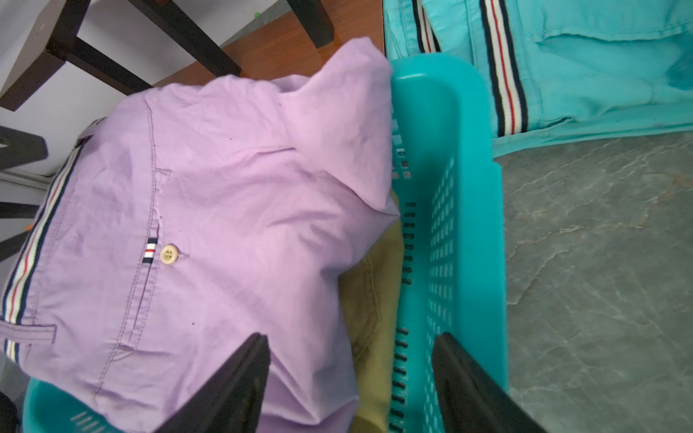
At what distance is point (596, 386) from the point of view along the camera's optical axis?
14.6 centimetres

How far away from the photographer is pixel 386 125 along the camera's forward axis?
12.9 centimetres

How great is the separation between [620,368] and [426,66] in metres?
0.200

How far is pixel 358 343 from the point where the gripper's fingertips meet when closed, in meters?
0.082

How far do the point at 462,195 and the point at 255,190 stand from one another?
0.401 ft

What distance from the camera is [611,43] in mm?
165

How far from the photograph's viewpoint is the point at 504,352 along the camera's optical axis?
0.085 m

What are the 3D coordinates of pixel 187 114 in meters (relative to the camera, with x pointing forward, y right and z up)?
(0.184, -0.119, 0.069)

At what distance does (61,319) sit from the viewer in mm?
191

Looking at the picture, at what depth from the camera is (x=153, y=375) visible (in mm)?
175

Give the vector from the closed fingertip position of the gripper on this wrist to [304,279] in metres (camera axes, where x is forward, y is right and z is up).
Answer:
(0.036, -0.023, 0.017)

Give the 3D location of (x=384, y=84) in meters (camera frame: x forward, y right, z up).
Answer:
(0.125, 0.020, 0.062)

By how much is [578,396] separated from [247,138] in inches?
10.17

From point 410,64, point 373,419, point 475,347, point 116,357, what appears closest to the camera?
point 475,347

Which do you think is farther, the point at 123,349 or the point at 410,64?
the point at 123,349

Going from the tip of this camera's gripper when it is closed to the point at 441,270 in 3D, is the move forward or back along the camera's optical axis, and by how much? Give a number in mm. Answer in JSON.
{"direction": "forward", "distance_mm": 37}

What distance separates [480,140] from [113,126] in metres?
0.284

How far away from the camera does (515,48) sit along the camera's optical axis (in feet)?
0.605

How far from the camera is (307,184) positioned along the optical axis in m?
0.145

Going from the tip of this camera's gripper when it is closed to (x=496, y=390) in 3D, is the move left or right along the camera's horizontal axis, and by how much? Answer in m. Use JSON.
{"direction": "right", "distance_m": 0.041}

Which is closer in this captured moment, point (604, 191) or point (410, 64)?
point (410, 64)

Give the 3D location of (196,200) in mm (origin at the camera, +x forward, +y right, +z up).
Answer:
(176, -108, 9)

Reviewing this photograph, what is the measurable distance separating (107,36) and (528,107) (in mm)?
623

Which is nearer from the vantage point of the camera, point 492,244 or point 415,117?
point 492,244

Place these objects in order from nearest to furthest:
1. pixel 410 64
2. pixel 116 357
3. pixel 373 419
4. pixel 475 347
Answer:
1. pixel 475 347
2. pixel 410 64
3. pixel 373 419
4. pixel 116 357

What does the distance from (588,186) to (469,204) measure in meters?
0.140

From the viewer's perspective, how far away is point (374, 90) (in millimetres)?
122
